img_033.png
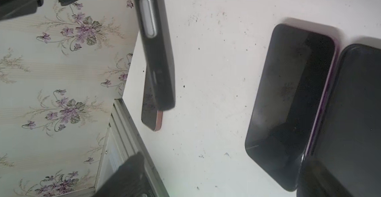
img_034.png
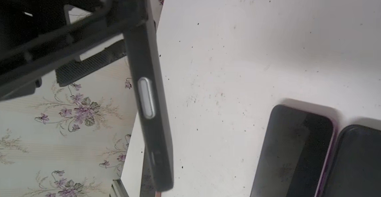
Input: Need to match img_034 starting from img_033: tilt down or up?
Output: Up
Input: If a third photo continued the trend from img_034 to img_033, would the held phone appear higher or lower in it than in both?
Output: Higher
